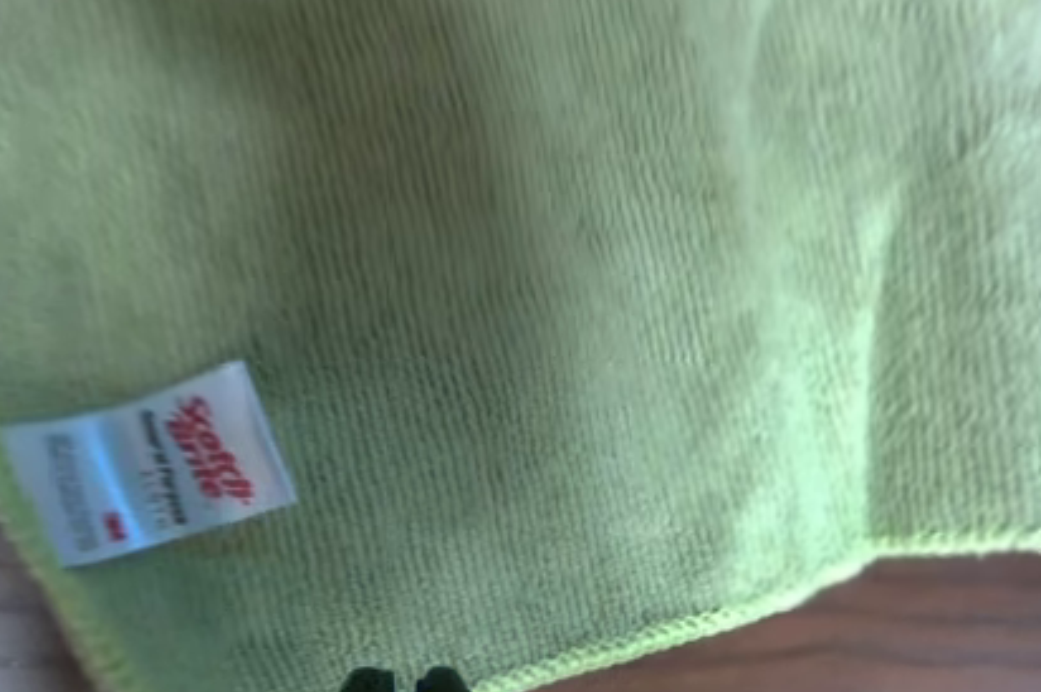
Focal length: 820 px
> Of left or right, which half of the picture lacks the part of the green cloth at (680, 253)?
left
> The green cloth at (680, 253) would linger in the frame longest under a pan in which direction, left or right?
right
